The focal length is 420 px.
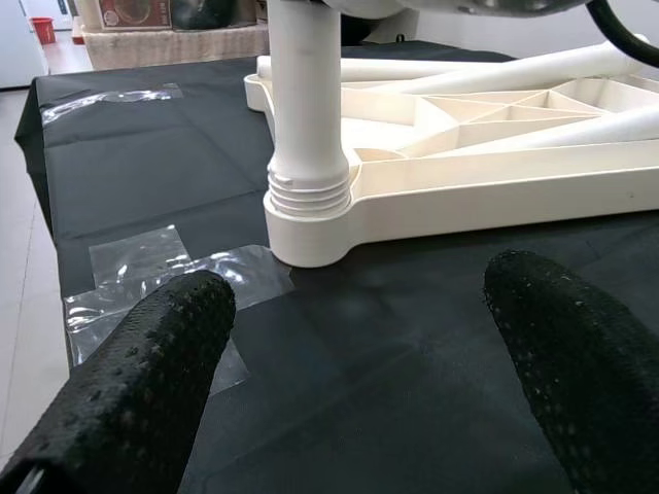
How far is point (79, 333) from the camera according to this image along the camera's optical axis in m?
0.200

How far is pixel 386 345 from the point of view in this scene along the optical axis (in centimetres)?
19.4

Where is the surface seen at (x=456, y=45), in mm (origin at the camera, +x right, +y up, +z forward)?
(300, 488, 1000)

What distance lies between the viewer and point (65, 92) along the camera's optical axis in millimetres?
565

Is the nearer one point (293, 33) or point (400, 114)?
point (293, 33)

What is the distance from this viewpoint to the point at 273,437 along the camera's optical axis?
0.512ft

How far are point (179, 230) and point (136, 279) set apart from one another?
54 millimetres

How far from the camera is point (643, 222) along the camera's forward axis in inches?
11.22

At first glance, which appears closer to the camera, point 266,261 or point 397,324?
point 397,324

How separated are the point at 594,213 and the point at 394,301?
0.167m

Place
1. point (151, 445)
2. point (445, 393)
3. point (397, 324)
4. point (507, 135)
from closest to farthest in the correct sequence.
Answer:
point (151, 445), point (445, 393), point (397, 324), point (507, 135)

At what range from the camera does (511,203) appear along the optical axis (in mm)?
260

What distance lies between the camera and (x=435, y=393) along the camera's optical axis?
17.2 cm

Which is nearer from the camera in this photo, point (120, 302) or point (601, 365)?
point (601, 365)

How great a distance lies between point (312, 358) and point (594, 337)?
137 mm

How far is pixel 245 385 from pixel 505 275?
124mm

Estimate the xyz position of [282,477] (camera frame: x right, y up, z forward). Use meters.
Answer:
(-0.017, -0.079, 0.144)

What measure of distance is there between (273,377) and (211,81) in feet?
1.801

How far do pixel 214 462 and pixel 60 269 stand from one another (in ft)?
0.541

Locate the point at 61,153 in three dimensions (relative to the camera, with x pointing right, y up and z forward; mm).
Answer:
(-252, 88, 387)

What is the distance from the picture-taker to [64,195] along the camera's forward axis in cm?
31.9

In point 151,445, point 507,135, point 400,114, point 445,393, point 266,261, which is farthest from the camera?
point 400,114

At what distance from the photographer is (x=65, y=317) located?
0.211 meters
